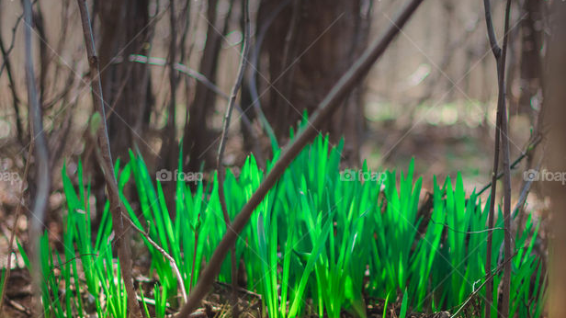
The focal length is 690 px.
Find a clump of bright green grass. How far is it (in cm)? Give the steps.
Position in the image: (294, 247)
Edge pixels: (22, 251), (533, 251)
Size in pixels = 533 − 22 = 511 px
True size ≈ 76.2 cm
Distance from the camera = focal length × true size ÷ size in pixels = 690 × 76.2 ÷ 511 = 102.9 cm
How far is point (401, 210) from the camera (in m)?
1.039
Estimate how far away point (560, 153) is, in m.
0.570
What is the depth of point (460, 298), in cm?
99.6
